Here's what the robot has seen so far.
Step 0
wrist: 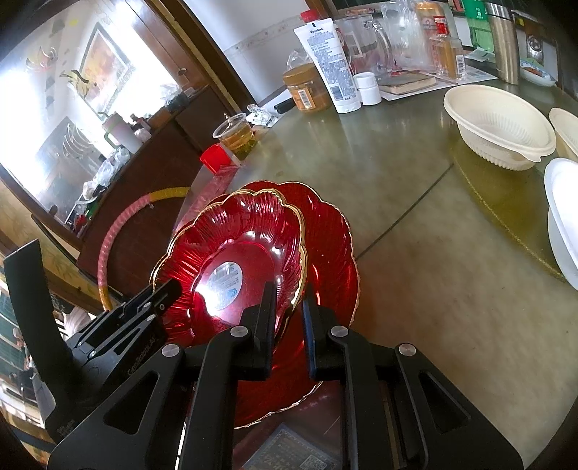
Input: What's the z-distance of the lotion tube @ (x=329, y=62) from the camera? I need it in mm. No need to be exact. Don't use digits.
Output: Two hundred forty millimetres.
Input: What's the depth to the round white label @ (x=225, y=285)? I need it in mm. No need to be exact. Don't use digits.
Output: One hundred seventy-five millimetres.
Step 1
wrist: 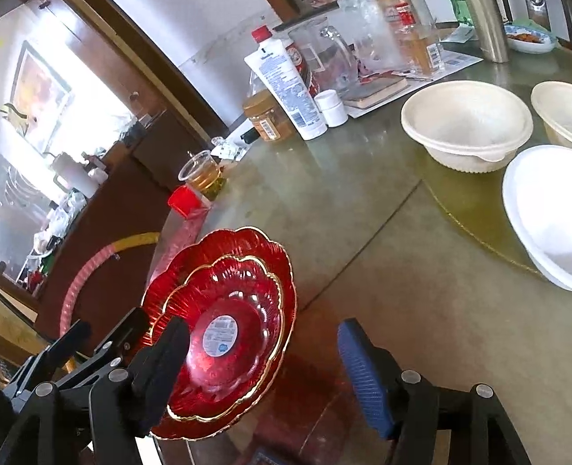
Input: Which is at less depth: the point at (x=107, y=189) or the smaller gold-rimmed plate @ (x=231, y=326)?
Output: The smaller gold-rimmed plate @ (x=231, y=326).
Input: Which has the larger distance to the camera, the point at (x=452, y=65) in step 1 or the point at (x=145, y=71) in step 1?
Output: The point at (x=145, y=71) in step 1.
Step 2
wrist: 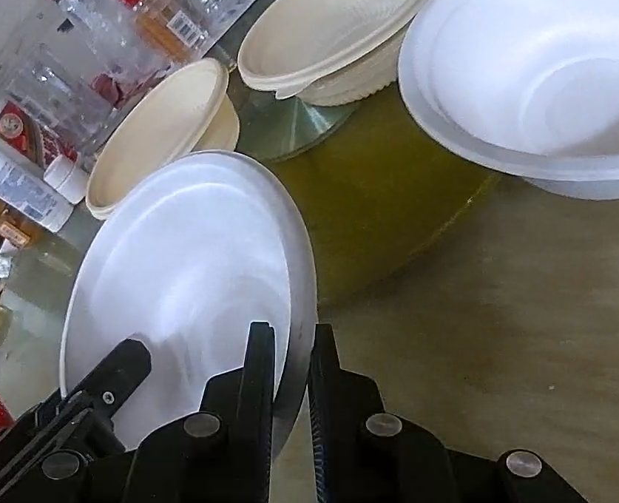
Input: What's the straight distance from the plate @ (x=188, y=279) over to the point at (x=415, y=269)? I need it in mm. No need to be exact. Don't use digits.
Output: One hundred seven millimetres.
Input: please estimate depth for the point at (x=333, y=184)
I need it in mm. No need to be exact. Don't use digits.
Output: Two hundred fifty-two millimetres.
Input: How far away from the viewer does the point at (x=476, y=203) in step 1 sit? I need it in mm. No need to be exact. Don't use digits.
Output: Two hundred six millimetres.
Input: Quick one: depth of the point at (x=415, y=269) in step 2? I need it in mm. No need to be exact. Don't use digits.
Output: Two hundred seventeen millimetres.
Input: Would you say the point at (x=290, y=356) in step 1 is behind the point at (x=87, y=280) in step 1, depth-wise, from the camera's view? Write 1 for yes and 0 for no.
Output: 0
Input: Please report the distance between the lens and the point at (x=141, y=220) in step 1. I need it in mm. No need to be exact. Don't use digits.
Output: One thousand one hundred four millimetres.
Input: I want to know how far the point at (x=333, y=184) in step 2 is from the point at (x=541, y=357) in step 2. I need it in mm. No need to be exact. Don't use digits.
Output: One hundred forty-four millimetres.
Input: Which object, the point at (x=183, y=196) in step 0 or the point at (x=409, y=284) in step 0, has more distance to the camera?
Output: The point at (x=183, y=196) in step 0.
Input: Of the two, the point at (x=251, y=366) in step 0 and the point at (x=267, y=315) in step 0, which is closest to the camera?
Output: The point at (x=251, y=366) in step 0.
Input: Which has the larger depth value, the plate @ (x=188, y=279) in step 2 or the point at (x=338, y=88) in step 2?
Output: The point at (x=338, y=88) in step 2.
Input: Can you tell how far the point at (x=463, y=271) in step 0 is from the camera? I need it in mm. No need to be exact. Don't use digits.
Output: One hundred forty-three millimetres.
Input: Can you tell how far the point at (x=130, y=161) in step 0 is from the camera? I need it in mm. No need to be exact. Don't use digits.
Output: Eight hundred eleven millimetres.
